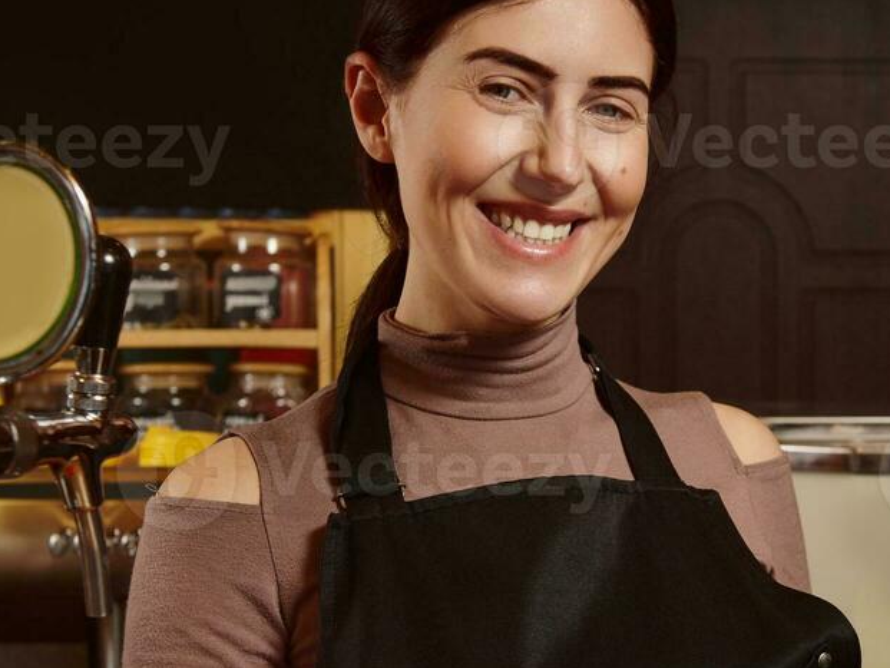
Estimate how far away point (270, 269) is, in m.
2.611
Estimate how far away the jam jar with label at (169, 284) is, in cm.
260.2
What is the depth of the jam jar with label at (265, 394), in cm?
251.4
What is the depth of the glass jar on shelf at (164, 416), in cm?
245.5
